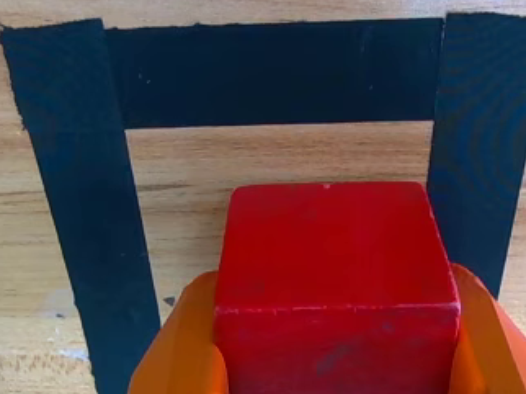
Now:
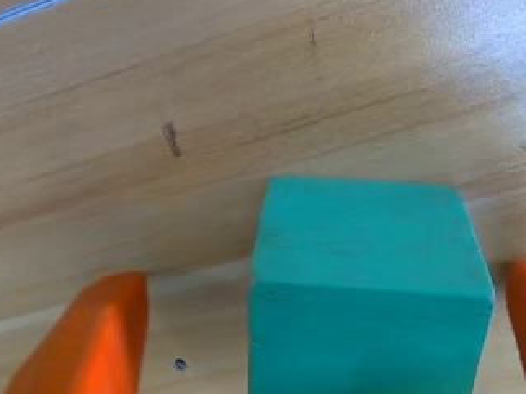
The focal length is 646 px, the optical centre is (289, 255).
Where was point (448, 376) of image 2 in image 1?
moved
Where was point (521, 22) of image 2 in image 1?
out of view
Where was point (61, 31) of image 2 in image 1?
out of view
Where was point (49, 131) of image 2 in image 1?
out of view
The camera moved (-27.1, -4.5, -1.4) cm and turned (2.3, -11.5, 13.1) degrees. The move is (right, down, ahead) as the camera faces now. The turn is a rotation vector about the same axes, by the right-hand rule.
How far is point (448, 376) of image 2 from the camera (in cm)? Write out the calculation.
Match in image 1: it moved, so can't triangulate
Estimated depth ~ 11.0 cm
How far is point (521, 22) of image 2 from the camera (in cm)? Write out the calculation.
Match in image 1: out of view, so can't triangulate
Estimated depth ~ 11.9 cm
